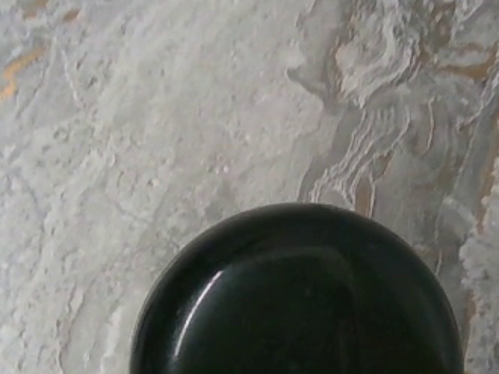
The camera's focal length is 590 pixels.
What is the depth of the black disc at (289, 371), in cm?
8.4
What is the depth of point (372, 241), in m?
0.084
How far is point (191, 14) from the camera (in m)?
0.167
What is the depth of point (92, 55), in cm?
16.2
